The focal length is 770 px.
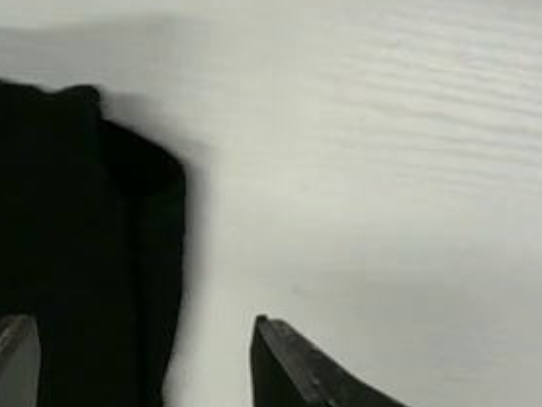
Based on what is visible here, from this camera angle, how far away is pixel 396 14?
0.897 feet

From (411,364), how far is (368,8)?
5.23 inches

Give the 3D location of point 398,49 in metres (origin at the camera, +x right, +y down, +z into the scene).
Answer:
(0.042, -0.052, 0.276)

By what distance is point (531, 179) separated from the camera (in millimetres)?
288

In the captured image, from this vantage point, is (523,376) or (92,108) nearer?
(92,108)

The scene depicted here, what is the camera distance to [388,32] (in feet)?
0.901

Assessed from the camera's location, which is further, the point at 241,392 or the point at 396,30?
the point at 241,392

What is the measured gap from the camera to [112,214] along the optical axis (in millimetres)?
282

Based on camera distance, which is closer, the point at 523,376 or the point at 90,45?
the point at 90,45

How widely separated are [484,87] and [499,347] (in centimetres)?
9.7

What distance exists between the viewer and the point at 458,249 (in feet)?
0.964

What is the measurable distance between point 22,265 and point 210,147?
3.33 inches

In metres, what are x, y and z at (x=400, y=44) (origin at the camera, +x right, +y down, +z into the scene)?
(0.043, -0.054, 0.276)

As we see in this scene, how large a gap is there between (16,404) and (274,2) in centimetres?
18.6

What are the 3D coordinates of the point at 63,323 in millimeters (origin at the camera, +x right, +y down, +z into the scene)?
(-80, 47, 291)

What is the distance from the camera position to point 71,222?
28.2cm

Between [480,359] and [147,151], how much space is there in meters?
0.147

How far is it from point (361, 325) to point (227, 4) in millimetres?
128

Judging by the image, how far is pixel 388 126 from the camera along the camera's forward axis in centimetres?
28.3

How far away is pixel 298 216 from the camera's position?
0.290m

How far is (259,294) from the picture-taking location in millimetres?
297
